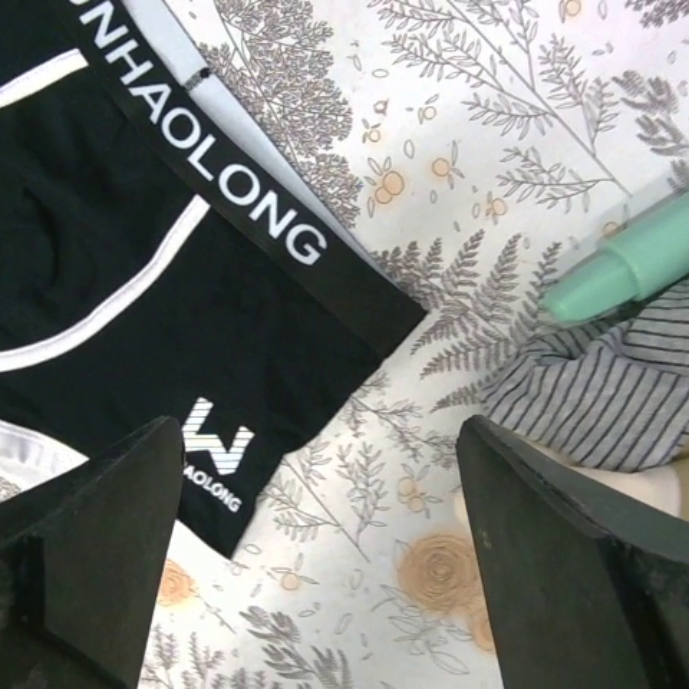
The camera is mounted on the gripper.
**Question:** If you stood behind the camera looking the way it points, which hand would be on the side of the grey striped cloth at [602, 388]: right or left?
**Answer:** right

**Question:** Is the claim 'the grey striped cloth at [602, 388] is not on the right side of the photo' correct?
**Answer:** no

